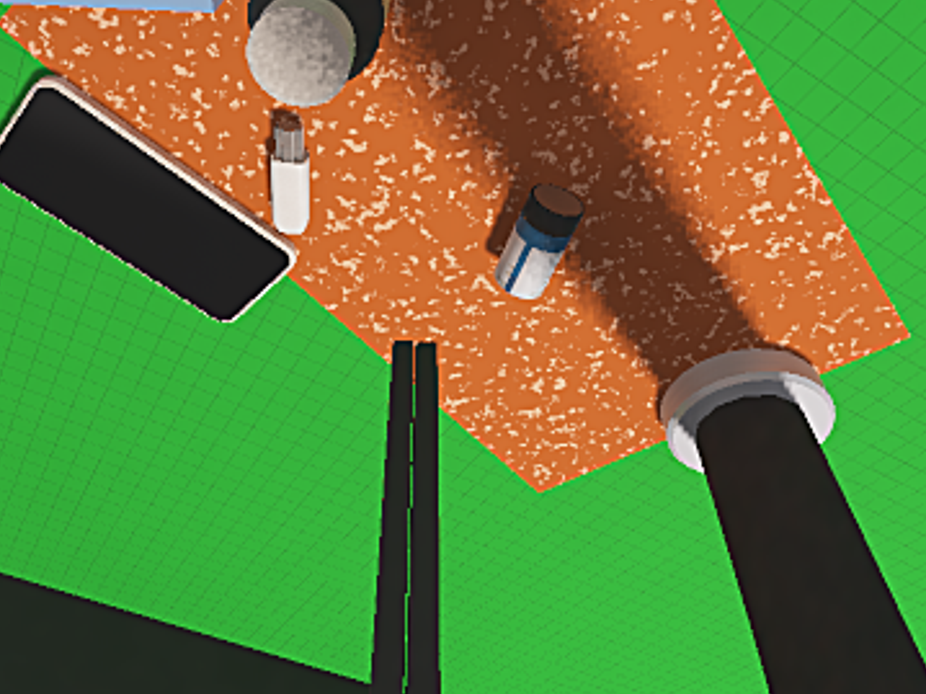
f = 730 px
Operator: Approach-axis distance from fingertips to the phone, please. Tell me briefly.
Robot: 20.1 cm.
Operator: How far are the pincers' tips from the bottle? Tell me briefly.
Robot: Distance is 12.0 cm.
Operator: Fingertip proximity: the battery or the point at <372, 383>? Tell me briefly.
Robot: The battery is the nearer one.
